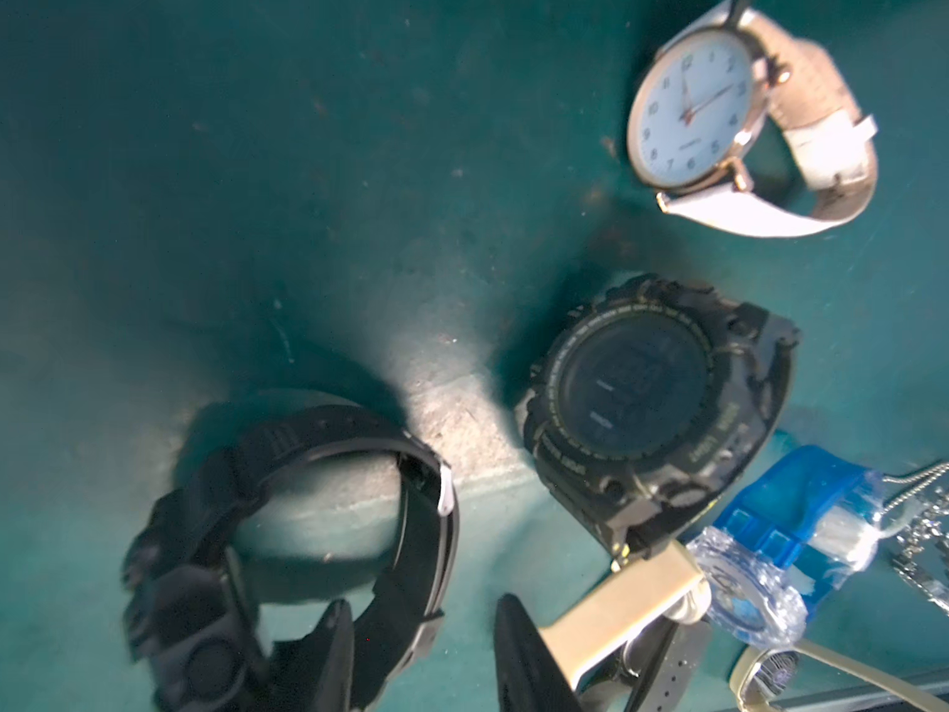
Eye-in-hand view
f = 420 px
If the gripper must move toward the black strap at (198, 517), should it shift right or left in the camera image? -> left
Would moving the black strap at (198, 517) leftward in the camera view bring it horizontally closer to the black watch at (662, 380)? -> no
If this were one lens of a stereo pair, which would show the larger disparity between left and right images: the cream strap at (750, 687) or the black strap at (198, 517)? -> the black strap
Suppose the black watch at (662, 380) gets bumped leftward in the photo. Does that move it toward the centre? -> yes
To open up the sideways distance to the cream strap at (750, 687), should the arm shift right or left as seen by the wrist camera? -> left
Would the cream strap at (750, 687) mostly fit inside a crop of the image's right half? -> yes
